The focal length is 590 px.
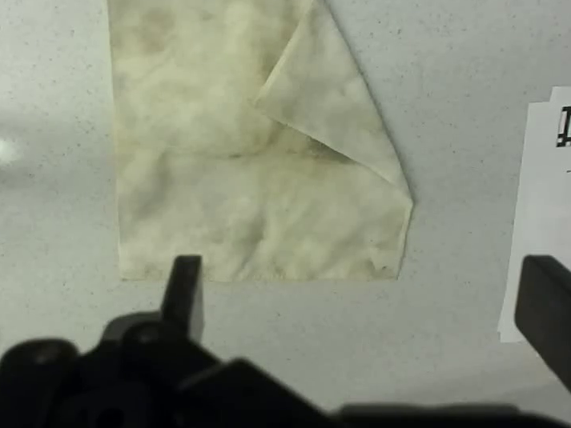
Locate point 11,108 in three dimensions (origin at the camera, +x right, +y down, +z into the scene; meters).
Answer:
(-0.239, -0.092, 0.494)

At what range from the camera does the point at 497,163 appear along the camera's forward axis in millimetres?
580

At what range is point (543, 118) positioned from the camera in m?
0.564

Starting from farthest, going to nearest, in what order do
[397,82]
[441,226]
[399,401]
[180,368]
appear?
[399,401] > [441,226] > [397,82] > [180,368]

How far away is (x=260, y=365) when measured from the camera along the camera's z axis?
25.81 inches

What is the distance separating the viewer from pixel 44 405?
93 mm

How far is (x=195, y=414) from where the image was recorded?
0.305 feet

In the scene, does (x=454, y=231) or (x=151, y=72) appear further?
(x=454, y=231)

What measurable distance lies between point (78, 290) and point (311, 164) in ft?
0.877

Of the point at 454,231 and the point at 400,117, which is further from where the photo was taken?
the point at 454,231

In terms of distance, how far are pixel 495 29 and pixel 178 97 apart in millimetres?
281

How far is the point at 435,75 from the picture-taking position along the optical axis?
53.2 centimetres

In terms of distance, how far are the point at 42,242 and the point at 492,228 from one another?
448 mm

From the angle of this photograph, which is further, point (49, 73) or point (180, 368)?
point (49, 73)

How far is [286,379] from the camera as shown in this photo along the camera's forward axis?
67.0 cm

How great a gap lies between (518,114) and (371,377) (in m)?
0.328

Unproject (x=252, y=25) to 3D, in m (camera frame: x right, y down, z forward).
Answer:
(-0.028, -0.159, 0.488)

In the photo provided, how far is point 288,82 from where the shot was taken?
509mm

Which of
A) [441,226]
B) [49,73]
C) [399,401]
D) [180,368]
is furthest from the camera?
[399,401]

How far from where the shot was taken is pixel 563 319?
14.2 cm

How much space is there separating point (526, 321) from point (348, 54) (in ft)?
1.259

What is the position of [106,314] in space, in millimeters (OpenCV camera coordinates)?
(-186, 104, 602)

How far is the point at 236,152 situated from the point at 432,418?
0.452 meters
